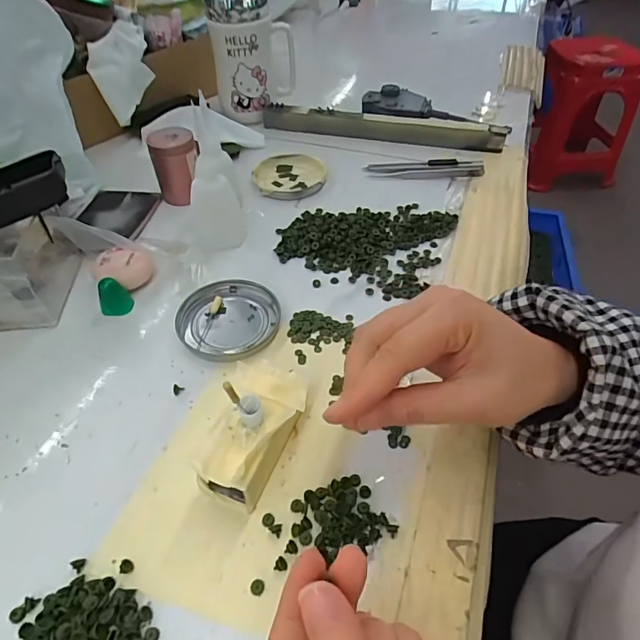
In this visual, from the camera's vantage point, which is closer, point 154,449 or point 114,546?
point 114,546

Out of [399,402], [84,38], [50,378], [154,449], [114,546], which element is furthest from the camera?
[84,38]

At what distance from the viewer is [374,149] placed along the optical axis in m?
0.556

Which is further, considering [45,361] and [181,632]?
[45,361]

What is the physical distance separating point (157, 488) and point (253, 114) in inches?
19.00

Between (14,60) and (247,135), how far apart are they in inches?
9.57

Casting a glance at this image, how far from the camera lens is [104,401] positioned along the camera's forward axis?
31.3 centimetres

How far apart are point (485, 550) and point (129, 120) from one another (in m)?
0.592

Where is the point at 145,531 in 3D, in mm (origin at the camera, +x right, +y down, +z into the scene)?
(-98, 119, 254)

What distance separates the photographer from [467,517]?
257 millimetres

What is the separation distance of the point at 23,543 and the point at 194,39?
58.2 cm

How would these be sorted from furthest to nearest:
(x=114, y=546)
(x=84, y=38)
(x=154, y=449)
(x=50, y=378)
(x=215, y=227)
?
(x=84, y=38) > (x=215, y=227) > (x=50, y=378) > (x=154, y=449) > (x=114, y=546)

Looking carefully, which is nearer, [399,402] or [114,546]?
[399,402]

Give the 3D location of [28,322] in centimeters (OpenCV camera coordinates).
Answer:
(-22.8, 0.2, 35.4)

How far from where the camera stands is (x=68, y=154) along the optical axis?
1.568 feet

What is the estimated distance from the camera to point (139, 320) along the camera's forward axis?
0.363 m

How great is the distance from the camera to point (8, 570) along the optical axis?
0.241 metres

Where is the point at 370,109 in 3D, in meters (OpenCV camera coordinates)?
(0.064, -0.267, 0.573)

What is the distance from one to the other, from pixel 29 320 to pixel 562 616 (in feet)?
1.453

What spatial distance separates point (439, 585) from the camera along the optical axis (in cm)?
23.5

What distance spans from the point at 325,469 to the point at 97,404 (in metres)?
0.164

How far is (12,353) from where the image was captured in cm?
34.3

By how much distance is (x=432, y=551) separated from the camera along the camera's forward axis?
0.805 feet
